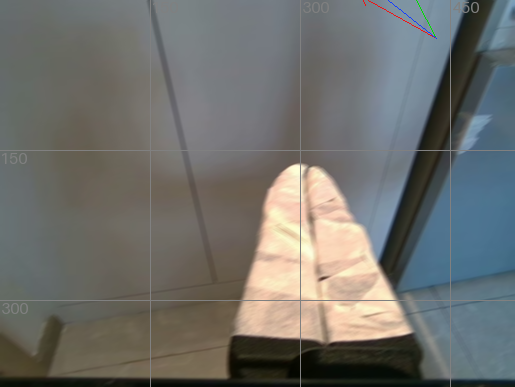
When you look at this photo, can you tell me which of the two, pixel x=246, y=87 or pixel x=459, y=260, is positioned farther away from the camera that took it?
Pixel x=459, y=260
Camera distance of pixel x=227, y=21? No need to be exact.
55 cm
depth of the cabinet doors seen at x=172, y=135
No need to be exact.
68 cm
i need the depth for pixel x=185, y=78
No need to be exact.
61 cm
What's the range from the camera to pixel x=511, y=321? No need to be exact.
106 cm
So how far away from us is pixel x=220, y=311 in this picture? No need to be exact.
113 cm
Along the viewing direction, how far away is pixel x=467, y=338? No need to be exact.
103 cm
